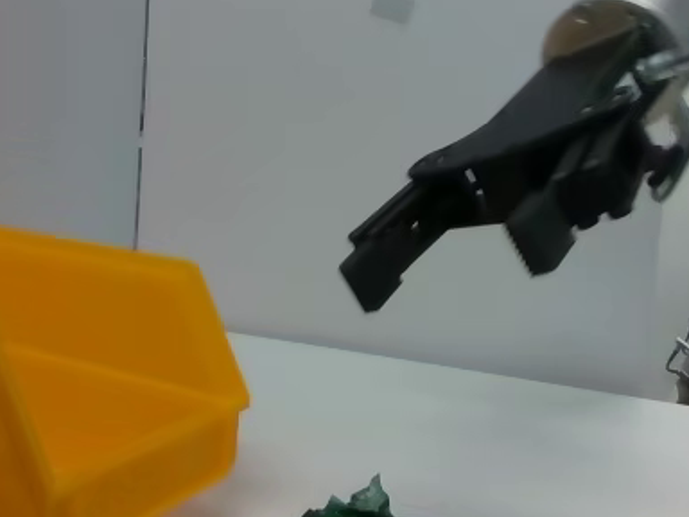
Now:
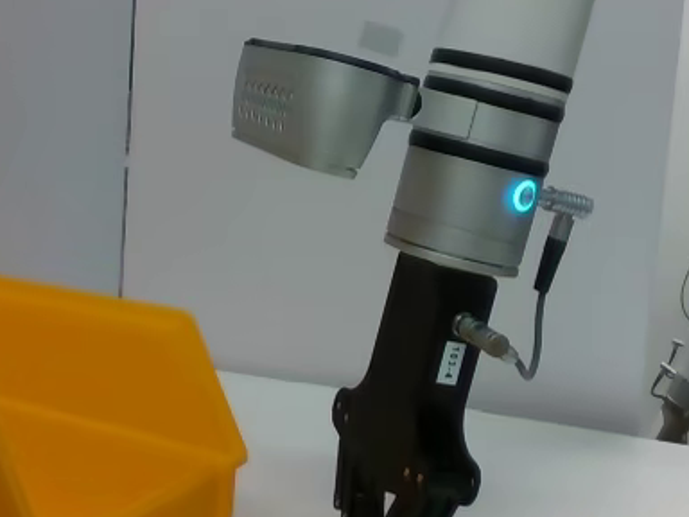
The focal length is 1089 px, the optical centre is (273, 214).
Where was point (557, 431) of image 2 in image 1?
[559, 391]
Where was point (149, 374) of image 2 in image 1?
[157, 322]
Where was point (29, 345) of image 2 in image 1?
[42, 294]
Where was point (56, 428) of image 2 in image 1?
[67, 374]
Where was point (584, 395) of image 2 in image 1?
[587, 357]
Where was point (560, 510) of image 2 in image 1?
[558, 463]
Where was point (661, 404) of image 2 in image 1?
[676, 379]
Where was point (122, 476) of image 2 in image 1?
[131, 420]
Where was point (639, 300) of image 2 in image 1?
[643, 264]
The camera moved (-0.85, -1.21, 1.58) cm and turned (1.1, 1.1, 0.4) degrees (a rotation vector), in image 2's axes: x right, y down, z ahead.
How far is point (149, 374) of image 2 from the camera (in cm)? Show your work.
Match in image 1: (157, 322)
Lens distortion: small
With the camera's turn undone = (157, 322) rotated by (-1.1, -1.1, -0.4) degrees = (136, 344)
Parallax in y = 344 - 374 = -30 px
Pixels from centre = 344 - 214 = 130 px
Depth = (focal length · move down - pixels from centre · move ahead) / parallax = (1089 · (-1.21) - 130 · 1.58) / (-30) = (-1317.69 - 205.4) / (-30) = -1523.09 / (-30) = 50.8 cm
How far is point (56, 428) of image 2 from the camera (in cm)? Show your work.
Match in image 1: (67, 374)
Lens distortion: small
With the camera's turn undone = (67, 374) rotated by (-1.1, -1.1, -0.4) degrees = (46, 398)
Parallax in y = 398 - 428 = -30 px
Pixels from centre = 398 - 214 = 184 px
Depth = (focal length · move down - pixels from centre · move ahead) / parallax = (1089 · (-1.21) - 184 · 1.58) / (-30) = (-1317.69 - 290.72) / (-30) = -1608.41 / (-30) = 53.6 cm
